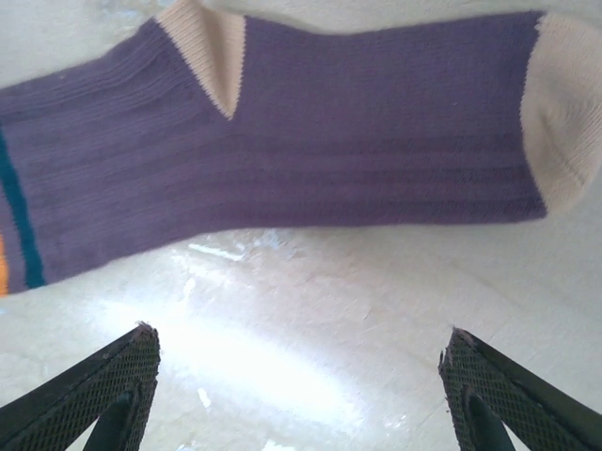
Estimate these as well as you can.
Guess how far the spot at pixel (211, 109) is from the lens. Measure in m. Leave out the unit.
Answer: 0.162
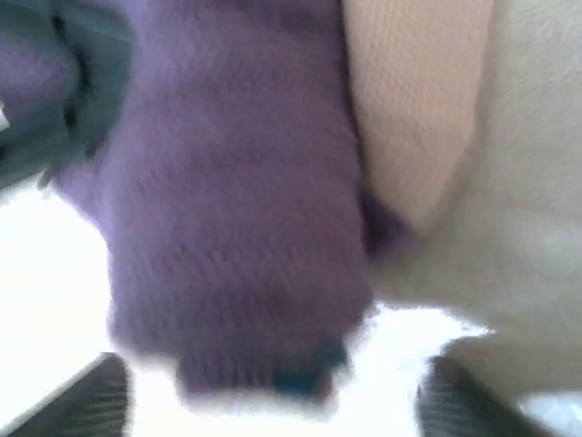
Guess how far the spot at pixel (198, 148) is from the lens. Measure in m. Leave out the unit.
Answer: 0.071
